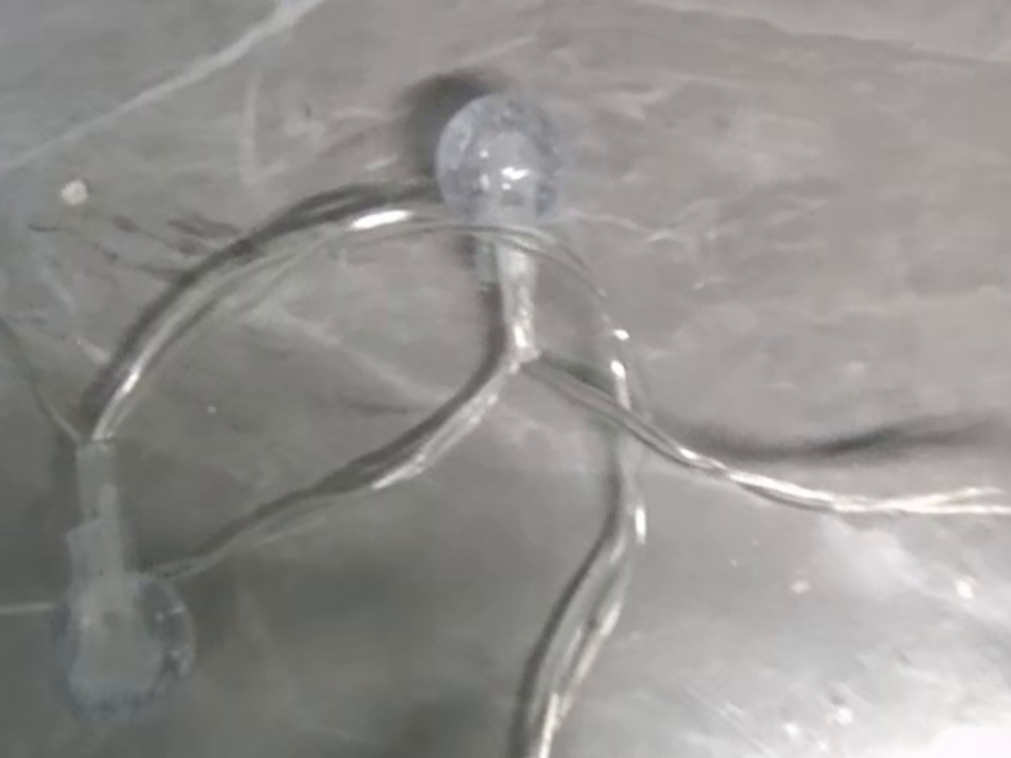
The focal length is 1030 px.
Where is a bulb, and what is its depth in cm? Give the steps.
Pixel: (494, 141)
Opposite edges: (493, 224), (507, 94)
Span in the image = √((507 - 493)² + (224 - 94)²) = 131 px
True span ≈ 1.6 cm
Distance from the camera = focal length × true span / span in the image = 1030 × 1.6 / 131 = 12.6 cm
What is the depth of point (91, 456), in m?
0.124
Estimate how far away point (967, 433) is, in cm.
14.3
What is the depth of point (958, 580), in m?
0.141
